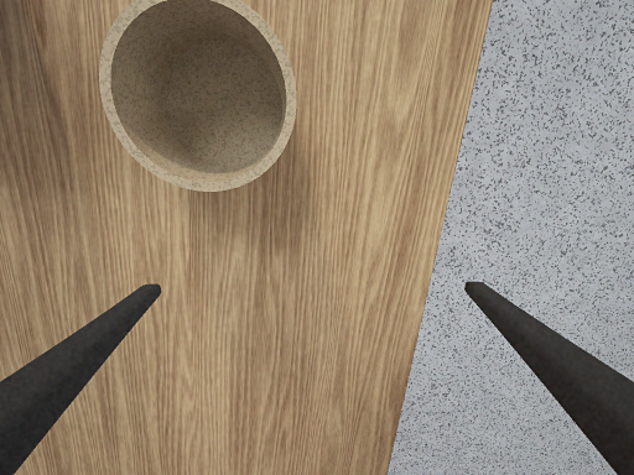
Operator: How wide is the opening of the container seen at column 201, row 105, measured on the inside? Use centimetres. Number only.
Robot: 6.6
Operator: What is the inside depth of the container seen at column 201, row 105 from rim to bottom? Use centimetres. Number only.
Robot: 5.2
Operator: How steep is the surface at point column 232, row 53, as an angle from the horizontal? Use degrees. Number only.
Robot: 0
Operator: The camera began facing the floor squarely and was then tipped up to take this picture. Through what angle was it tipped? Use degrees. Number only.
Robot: 19
